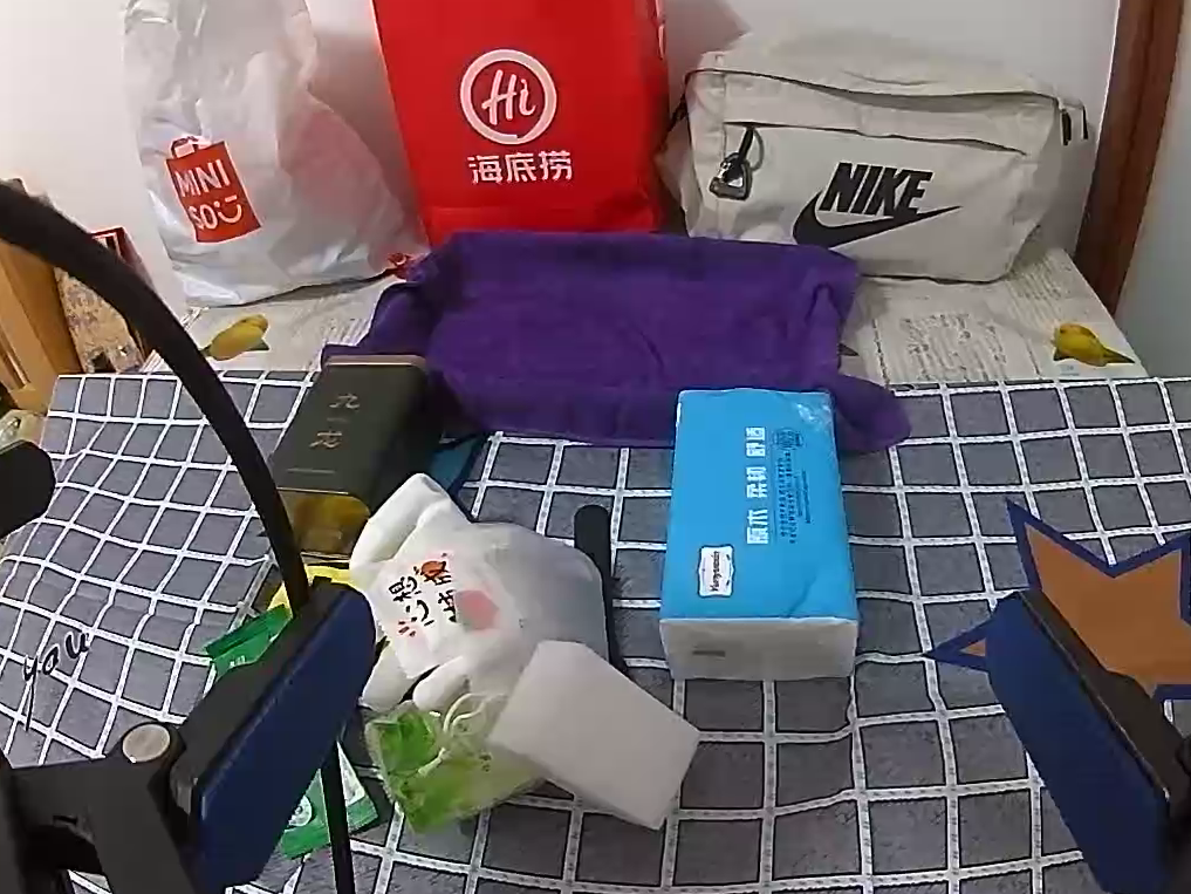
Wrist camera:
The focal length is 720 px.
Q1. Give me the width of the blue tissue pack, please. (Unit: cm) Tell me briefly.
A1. Approximately 8 centimetres.

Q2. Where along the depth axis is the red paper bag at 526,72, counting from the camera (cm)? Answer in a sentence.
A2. Its depth is about 54 centimetres.

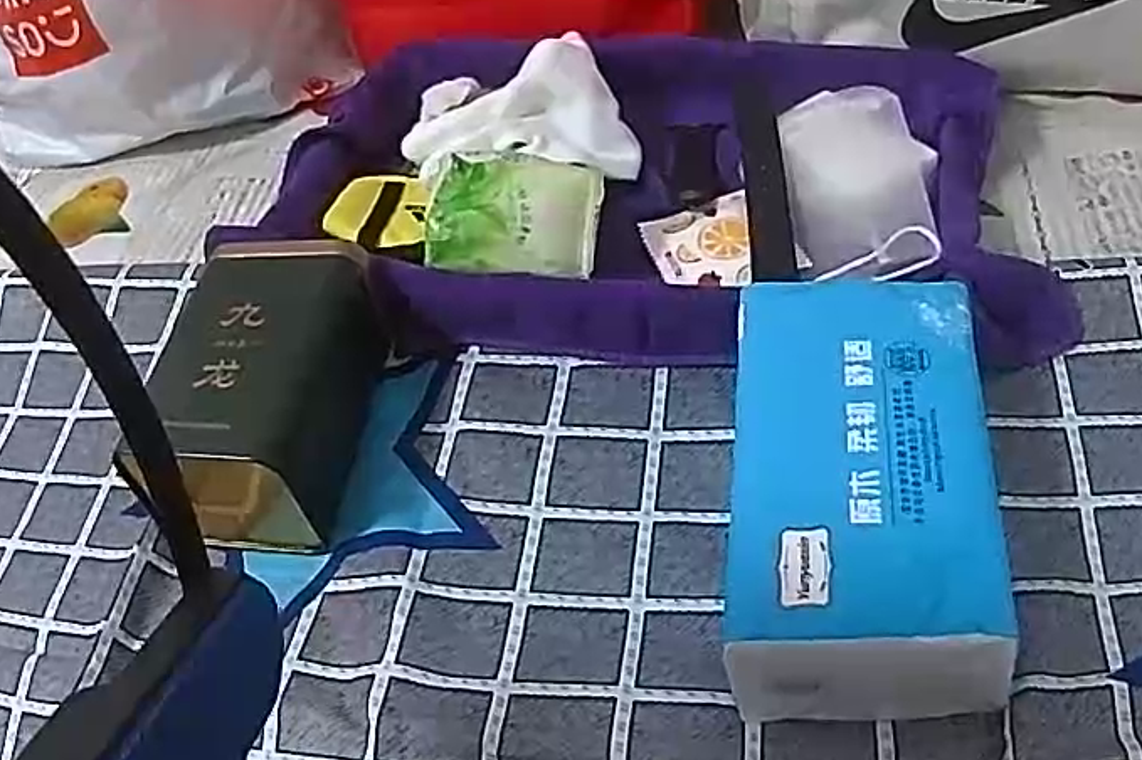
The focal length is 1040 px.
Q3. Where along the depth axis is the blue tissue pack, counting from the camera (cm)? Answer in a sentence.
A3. Its depth is about 29 centimetres.

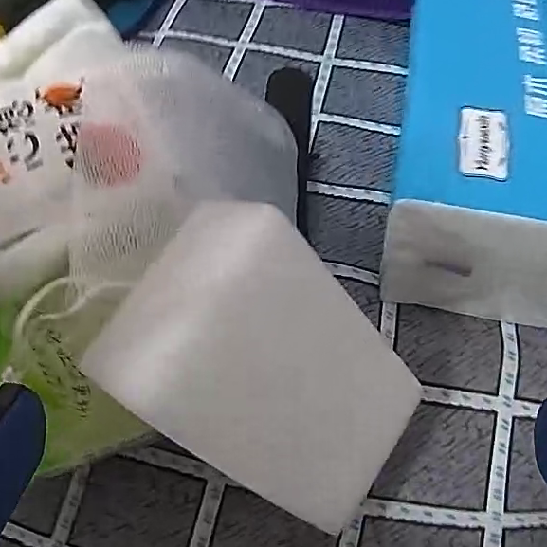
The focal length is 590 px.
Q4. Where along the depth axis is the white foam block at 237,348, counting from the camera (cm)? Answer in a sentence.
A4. Its depth is about 12 centimetres.

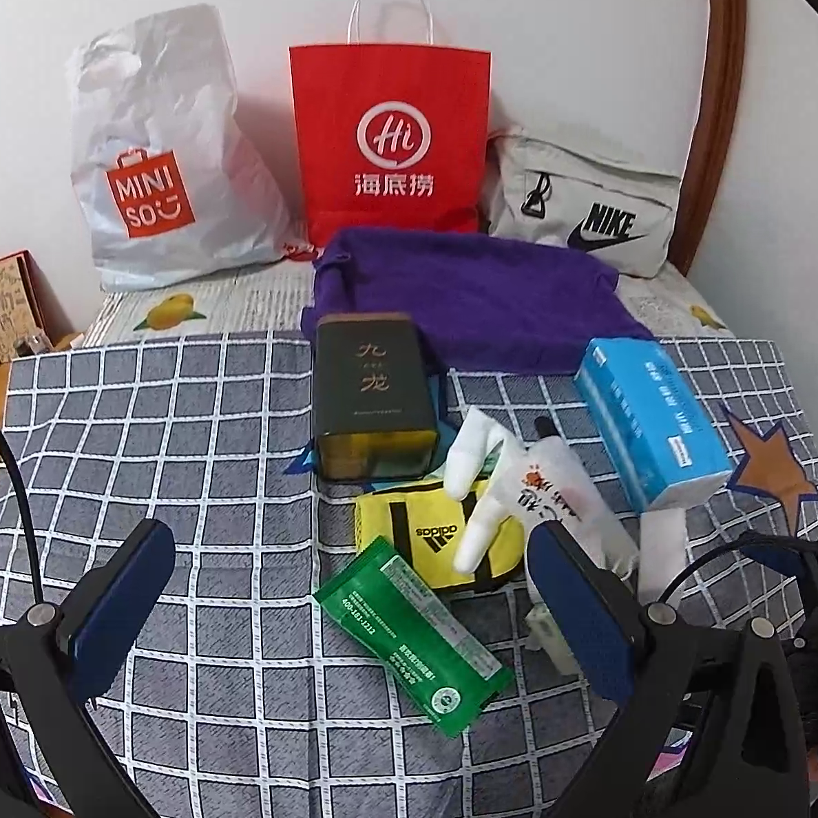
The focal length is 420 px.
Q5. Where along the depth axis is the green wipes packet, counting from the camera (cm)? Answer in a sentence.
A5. Its depth is about 23 centimetres.

